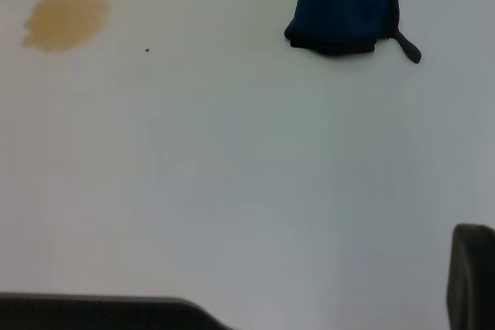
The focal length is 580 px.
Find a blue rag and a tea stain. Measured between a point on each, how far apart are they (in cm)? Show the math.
Blue rag: pixel (347, 9), depth ≈ 59.8 cm
Tea stain: pixel (62, 21), depth ≈ 60.8 cm
Offset across the image ≈ 29.7 cm
Depth offset = 60.8 − 59.8 = 1.0 cm
Straight-line distance = √(offset across the image² + depth offset²) = √(29.7² + 1.0²) = 29.7 cm
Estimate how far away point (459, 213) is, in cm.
49.3
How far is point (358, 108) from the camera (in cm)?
55.0
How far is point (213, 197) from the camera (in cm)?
50.2
